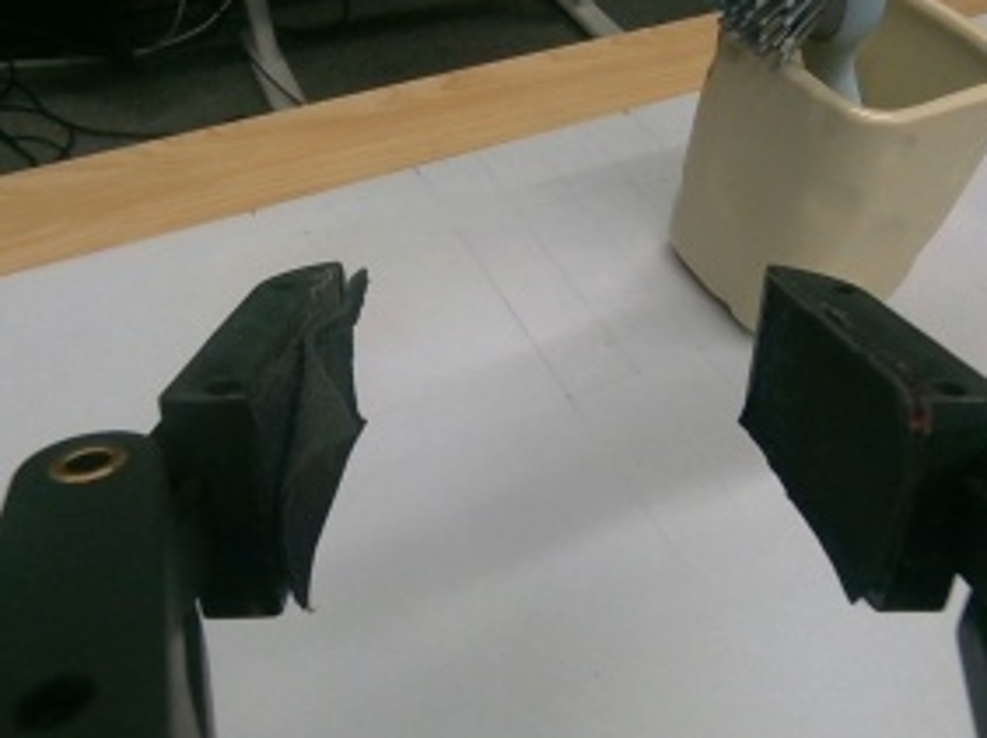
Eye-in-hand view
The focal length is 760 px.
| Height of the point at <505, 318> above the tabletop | 0.0 centimeters |
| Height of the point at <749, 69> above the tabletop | 10.1 centimeters |
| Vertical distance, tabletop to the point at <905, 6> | 10.4 centimeters |
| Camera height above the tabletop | 23.0 centimeters |
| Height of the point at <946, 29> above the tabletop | 10.5 centimeters |
